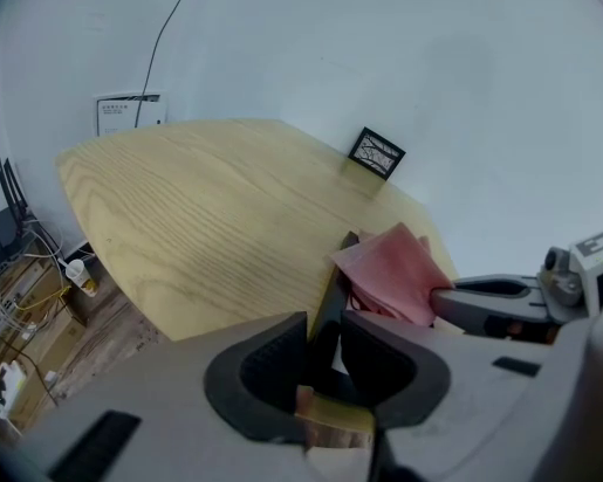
The Euclidean distance from the surface at column 168, row 228 to the surface at column 343, row 165 measures 406 mm.
Between the pink cloth at column 396, row 269 and the surface at column 168, row 228, the one lying at greater depth is the pink cloth at column 396, row 269.
In this image, the depth of the surface at column 337, row 312 is roughly 125 mm.
The surface at column 378, row 64 sits 325 mm from the camera.
Comparing how far the surface at column 343, row 165 and the surface at column 310, row 165 are from the camera, the nearer is the surface at column 310, row 165.
The pink cloth at column 396, row 269 and the surface at column 337, row 312 are 72 mm apart.
